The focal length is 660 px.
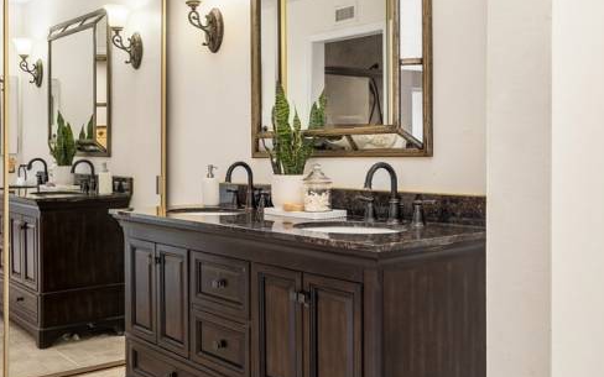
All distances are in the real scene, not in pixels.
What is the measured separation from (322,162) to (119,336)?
1.66 meters

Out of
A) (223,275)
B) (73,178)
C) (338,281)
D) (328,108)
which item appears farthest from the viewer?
(73,178)

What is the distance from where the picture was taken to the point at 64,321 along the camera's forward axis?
3.56 m

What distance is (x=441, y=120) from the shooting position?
2493 mm

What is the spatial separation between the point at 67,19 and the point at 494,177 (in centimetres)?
299

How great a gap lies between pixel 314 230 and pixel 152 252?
0.88 m

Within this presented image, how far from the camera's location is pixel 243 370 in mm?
2418

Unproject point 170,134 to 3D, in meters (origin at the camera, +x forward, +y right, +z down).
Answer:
(3.99, -0.80, -0.33)

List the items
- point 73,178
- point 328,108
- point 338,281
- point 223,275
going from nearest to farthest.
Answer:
point 338,281
point 223,275
point 328,108
point 73,178

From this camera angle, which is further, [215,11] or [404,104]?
[215,11]

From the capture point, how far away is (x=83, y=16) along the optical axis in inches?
141

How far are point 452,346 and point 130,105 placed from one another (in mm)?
2416

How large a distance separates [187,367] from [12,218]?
1.34 metres

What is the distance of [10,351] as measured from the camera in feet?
11.1

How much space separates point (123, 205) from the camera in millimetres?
3829

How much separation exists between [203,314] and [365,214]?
0.75 m

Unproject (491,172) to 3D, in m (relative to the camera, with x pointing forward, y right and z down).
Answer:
(1.12, 0.32, -0.03)

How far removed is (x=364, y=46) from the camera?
2.72 meters

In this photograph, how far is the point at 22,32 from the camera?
3.30 meters

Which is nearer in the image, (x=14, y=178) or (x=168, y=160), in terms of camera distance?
(x=14, y=178)

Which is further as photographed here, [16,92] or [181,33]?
[181,33]

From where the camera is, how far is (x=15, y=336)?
340 cm

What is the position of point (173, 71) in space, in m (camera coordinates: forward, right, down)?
(3.94, -0.78, -0.71)
